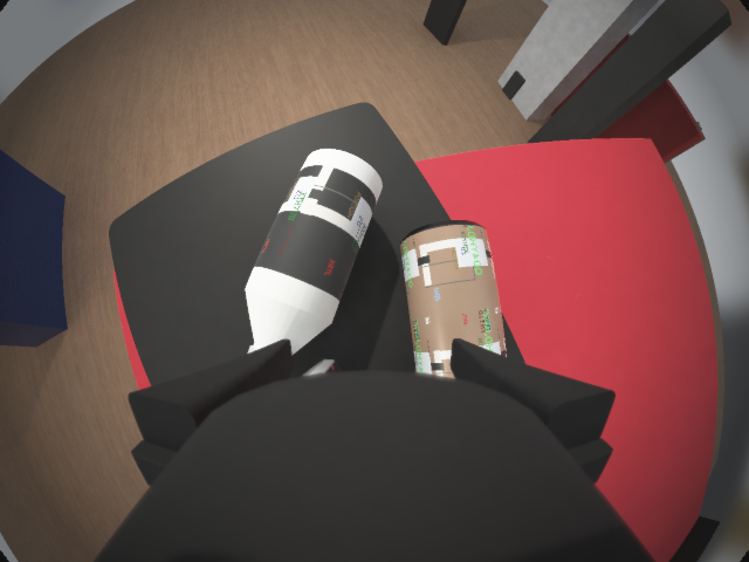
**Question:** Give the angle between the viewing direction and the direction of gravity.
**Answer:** 14°.

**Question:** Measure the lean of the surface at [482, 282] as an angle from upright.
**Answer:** 76°.

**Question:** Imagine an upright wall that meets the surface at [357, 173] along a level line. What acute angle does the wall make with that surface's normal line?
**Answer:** 24°.

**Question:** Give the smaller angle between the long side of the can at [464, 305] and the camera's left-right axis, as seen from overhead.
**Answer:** 83°.

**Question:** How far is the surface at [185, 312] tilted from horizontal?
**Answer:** 0°.

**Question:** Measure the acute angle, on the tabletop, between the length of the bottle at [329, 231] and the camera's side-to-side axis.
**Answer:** 71°.

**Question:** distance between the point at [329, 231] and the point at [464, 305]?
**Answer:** 9.2 cm.

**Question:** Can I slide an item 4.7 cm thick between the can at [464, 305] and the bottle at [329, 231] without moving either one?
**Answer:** No.

